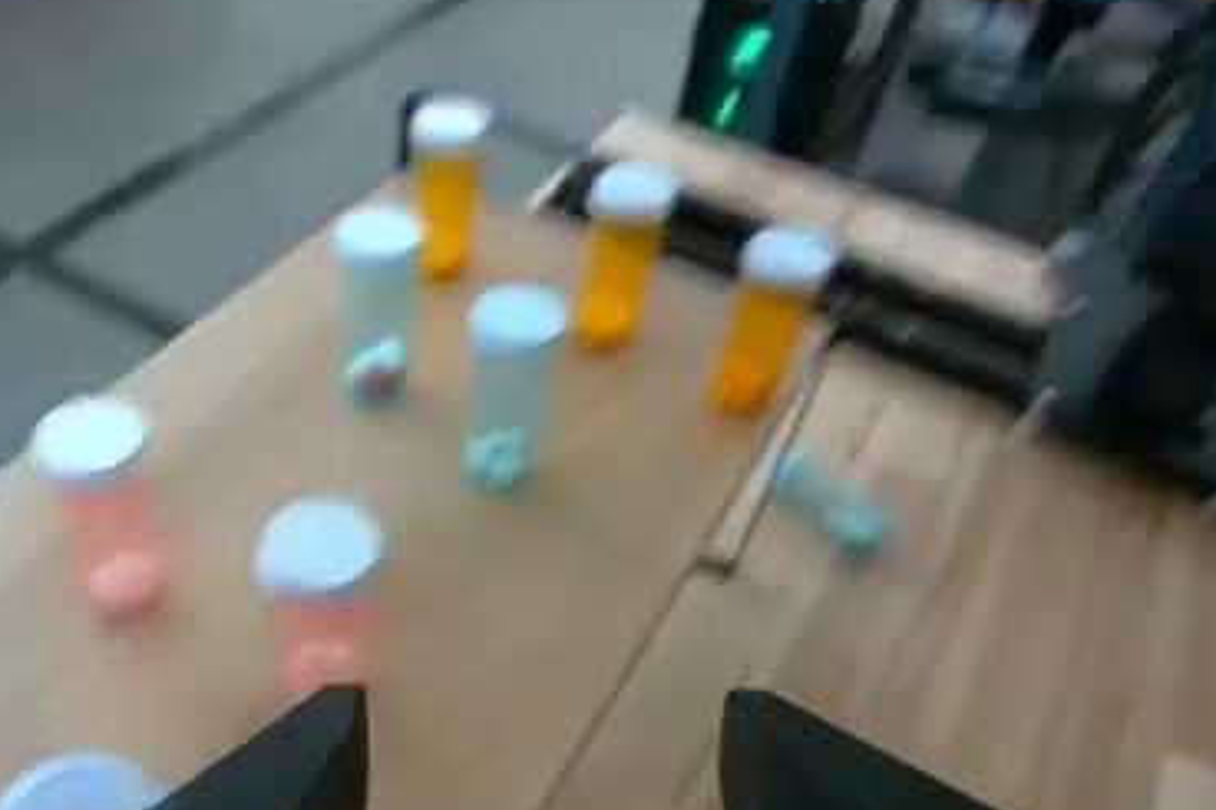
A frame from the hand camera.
Let me know whether the white cap near (322, 543) exceeds 1 centimeter in width. (yes/no)
Yes.
distance the white cap near (322, 543) and the pink bottle near (87, 434)
Report lengths in centimetres. Just the number.
6.6
